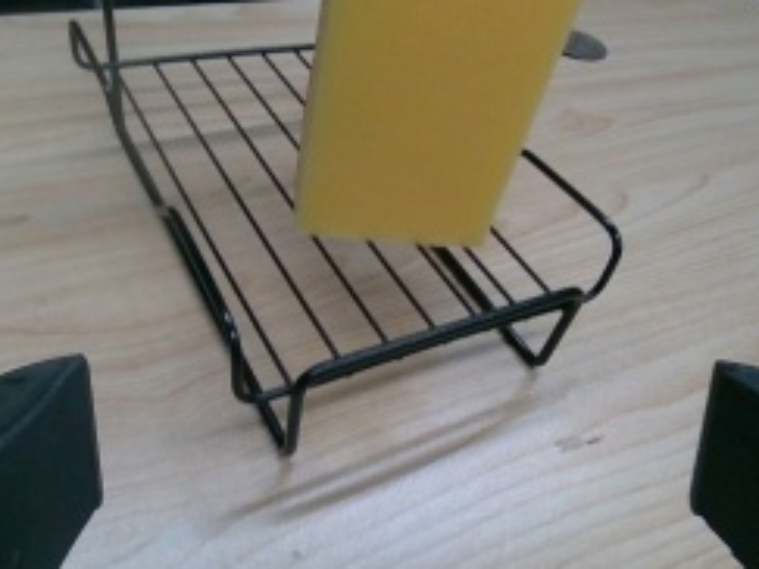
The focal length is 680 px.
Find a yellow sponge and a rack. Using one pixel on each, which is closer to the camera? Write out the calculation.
Yellow sponge: pixel (441, 42), depth ≈ 19.2 cm
Rack: pixel (326, 307), depth ≈ 26.8 cm
Depths: 19.2 < 26.8
Closer to the camera: yellow sponge
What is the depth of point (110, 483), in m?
0.207
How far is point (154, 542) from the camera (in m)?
0.197
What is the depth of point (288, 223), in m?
0.297
